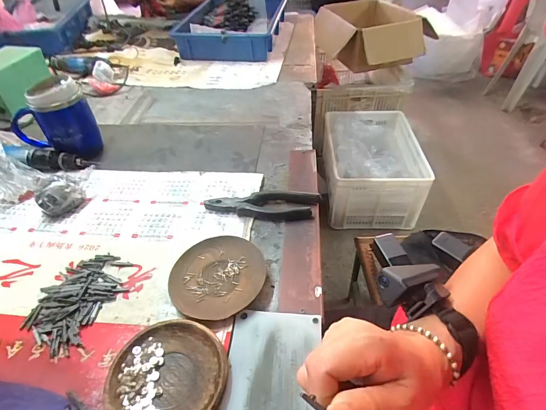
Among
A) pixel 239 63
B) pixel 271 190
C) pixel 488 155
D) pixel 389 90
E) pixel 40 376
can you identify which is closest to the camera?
pixel 40 376

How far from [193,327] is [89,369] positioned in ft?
0.369

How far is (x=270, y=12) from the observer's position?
1262 mm

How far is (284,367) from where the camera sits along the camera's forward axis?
0.323 meters

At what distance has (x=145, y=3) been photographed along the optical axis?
146.2cm

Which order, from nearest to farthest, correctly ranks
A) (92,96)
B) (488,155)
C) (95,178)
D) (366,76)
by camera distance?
(95,178) < (92,96) < (488,155) < (366,76)

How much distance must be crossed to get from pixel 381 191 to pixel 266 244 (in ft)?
2.769

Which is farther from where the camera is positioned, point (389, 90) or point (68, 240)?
point (389, 90)

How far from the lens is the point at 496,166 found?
1.606m

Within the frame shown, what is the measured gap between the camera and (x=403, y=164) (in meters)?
1.282

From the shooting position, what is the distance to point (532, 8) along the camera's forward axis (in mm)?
1915

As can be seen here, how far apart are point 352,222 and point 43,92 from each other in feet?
3.471

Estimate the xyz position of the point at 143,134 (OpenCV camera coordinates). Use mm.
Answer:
(-270, -148, 686)

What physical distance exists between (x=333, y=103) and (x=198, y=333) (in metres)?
1.392

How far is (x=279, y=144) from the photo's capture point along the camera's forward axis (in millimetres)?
624

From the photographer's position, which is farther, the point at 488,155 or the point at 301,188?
the point at 488,155

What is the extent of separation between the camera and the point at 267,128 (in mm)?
660

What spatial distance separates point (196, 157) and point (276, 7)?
908mm

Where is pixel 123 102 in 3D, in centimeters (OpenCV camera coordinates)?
(-36.0, -24.6, 78.8)

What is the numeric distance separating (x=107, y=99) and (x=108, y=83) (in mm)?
46

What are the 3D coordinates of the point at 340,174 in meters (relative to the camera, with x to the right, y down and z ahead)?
(0.240, -0.108, 1.166)

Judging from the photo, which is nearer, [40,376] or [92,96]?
[40,376]

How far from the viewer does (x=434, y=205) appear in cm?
154.2
